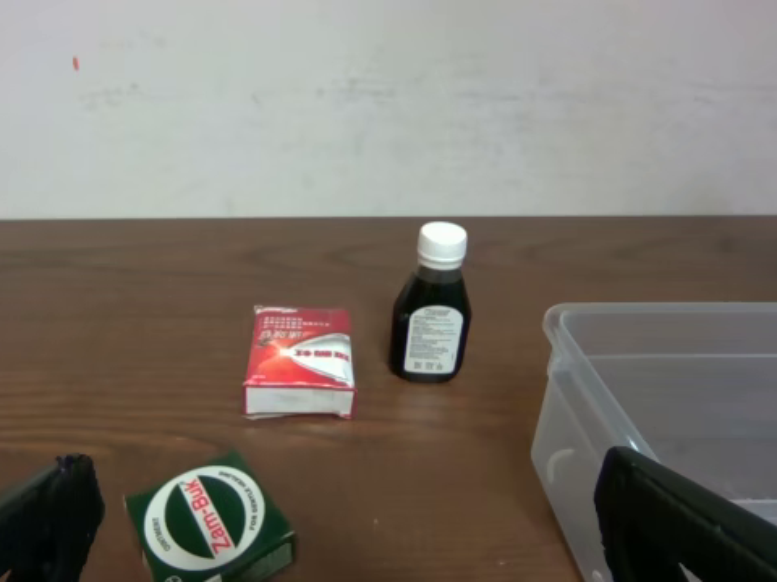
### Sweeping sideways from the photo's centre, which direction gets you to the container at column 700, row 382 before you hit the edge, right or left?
right

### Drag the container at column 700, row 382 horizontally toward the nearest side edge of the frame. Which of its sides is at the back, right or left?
left

